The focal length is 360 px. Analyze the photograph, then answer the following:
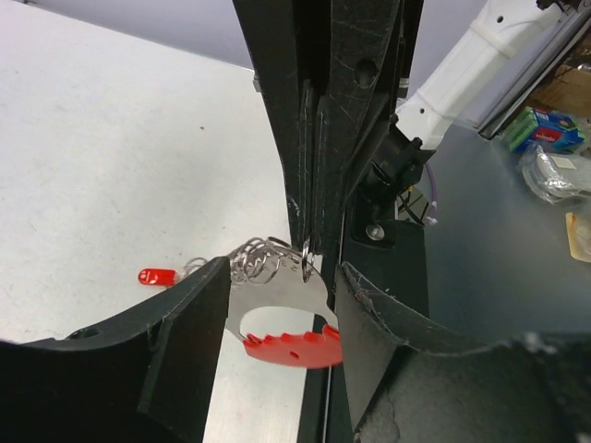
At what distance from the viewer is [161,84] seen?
0.646 meters

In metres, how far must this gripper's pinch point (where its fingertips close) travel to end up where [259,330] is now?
0.325

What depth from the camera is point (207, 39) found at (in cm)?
74.0

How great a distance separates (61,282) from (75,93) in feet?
1.111

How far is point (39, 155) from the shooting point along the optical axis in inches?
20.25

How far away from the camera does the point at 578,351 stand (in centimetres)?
3.3

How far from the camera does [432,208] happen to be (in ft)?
2.044

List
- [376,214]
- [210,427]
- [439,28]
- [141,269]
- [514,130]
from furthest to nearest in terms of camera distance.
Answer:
1. [514,130]
2. [439,28]
3. [376,214]
4. [141,269]
5. [210,427]

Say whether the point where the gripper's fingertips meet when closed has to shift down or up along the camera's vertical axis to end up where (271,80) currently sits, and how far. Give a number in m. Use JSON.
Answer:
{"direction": "up", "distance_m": 0.071}

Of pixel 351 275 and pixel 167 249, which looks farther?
pixel 167 249

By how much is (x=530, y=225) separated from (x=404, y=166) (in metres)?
0.342

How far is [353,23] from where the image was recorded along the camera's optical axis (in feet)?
0.380

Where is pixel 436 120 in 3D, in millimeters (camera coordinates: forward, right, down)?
(448, 177, -131)

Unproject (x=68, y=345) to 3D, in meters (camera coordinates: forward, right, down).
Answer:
(0.057, -0.036, 0.019)

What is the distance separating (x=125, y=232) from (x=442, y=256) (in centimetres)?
47.5

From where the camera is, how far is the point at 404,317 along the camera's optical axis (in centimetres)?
8.8

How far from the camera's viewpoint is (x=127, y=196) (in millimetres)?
510

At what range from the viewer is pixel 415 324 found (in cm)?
8.3

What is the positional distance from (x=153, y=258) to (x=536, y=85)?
29.37 inches

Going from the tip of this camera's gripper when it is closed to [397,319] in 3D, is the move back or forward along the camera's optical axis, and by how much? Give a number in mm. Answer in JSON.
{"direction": "back", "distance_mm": 63}

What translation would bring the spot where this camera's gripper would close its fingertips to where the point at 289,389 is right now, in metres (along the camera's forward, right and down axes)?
(0.274, 0.000, 0.174)

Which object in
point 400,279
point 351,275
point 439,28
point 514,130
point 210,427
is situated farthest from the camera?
point 514,130

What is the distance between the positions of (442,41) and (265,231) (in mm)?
504

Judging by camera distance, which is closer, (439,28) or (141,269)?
(141,269)

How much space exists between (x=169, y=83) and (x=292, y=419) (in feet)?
1.903

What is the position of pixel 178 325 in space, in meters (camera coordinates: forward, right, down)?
(0.086, -0.027, 0.024)

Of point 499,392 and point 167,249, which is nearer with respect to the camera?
point 499,392
